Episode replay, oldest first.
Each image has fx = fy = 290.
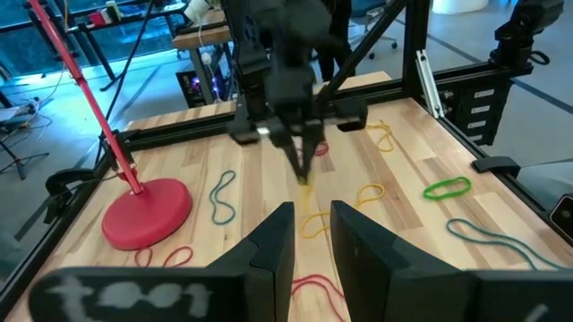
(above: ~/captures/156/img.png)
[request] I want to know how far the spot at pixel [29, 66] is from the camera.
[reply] I'd estimate 4242 mm.
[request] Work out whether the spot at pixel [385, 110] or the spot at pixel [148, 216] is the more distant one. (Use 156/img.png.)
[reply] The spot at pixel [385, 110], I'd say.
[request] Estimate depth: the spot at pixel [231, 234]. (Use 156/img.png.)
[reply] 440 mm.
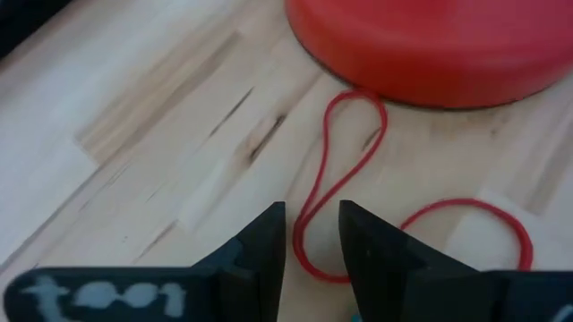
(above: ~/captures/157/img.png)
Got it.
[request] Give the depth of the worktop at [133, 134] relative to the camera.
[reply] Estimated at 120 mm.
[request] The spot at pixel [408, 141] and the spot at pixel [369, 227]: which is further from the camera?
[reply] The spot at pixel [408, 141] is further.
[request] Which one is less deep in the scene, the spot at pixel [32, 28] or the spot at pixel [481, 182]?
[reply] Looks like the spot at pixel [481, 182].
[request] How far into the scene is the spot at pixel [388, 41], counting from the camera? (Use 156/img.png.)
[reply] I'd estimate 3635 mm.
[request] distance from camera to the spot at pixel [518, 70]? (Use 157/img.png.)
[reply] It's about 97 mm away.
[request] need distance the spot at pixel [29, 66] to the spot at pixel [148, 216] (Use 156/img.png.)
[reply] Around 5442 mm, point to point.
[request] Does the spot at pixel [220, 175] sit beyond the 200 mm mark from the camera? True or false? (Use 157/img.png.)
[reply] False
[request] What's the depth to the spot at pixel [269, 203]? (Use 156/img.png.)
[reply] It's roughly 482 mm from the lens.
